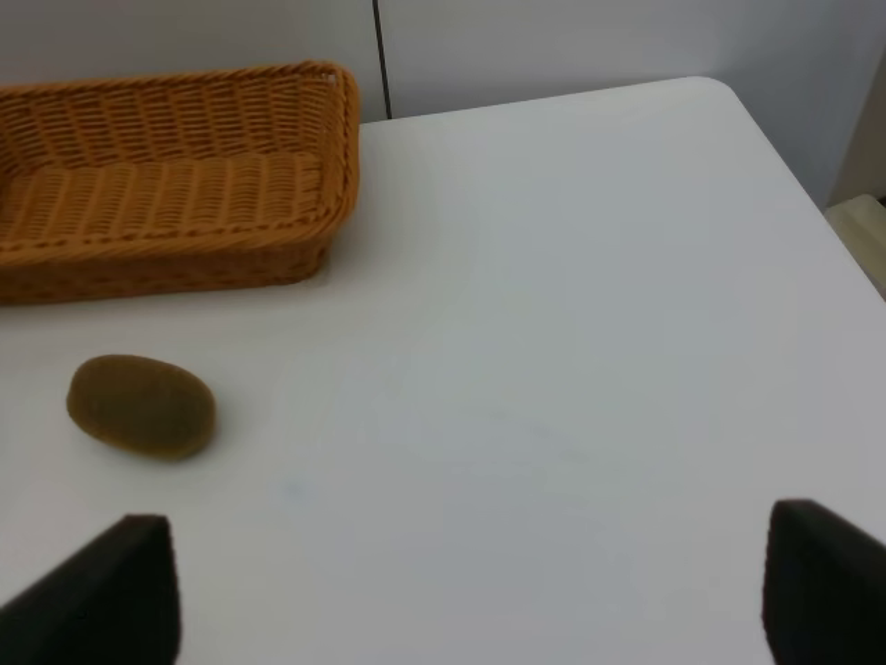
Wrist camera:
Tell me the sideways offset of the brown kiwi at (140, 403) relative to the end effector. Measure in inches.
left by 6.2

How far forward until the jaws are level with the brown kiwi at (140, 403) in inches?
11.3

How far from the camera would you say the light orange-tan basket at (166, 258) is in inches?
19.8

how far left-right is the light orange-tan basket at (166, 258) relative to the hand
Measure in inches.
left by 6.6

